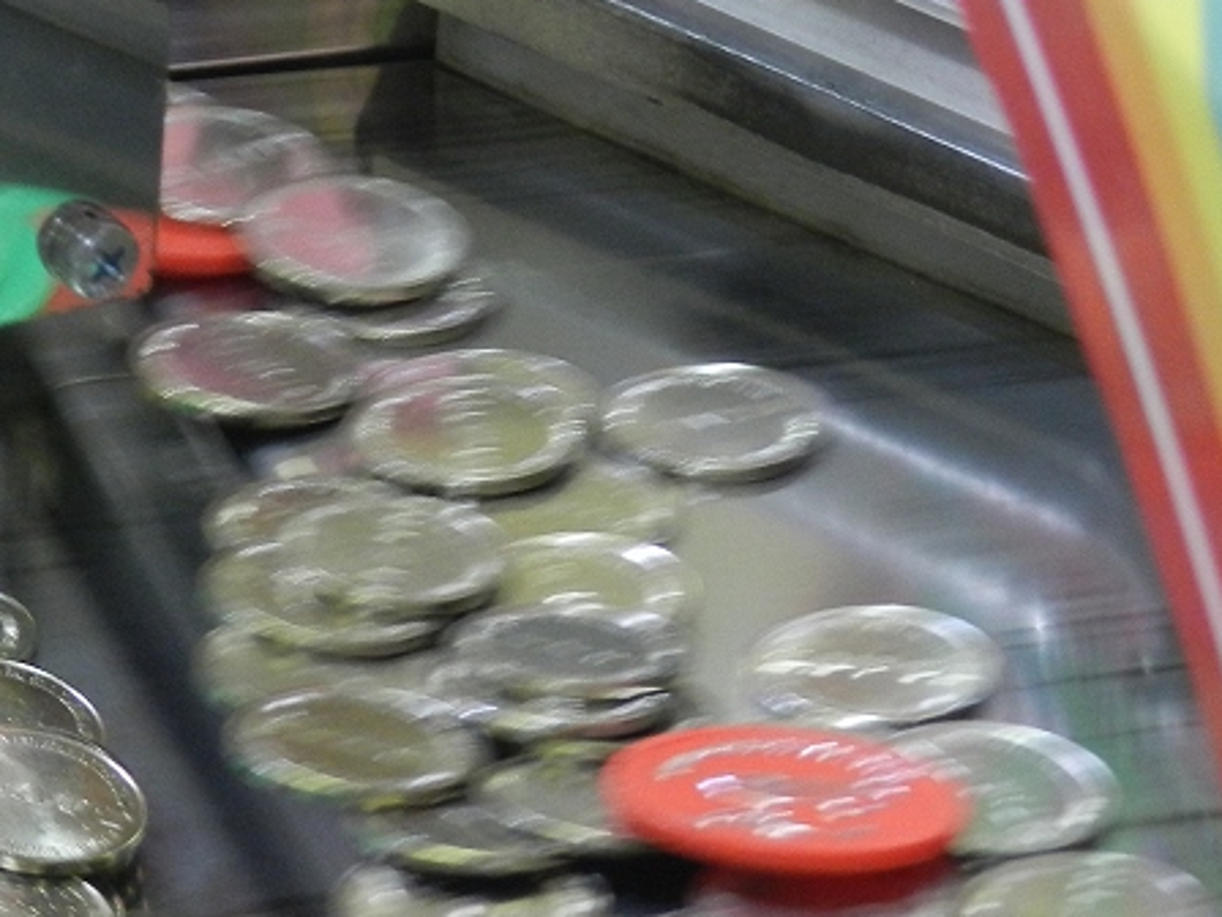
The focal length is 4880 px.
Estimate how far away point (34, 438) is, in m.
0.598
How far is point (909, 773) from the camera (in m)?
0.516
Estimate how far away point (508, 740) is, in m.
0.533
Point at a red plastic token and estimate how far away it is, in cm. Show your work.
Position in the image: (784, 801)
Opposite edges: (604, 784), (966, 817)
Size in pixels = √((966 − 604)² + (817 − 784)²) = 364 px
True size ≈ 3.8 cm
Distance = focal length × true size ÷ size in pixels = 4880 × 3.8 ÷ 364 = 50.9 cm
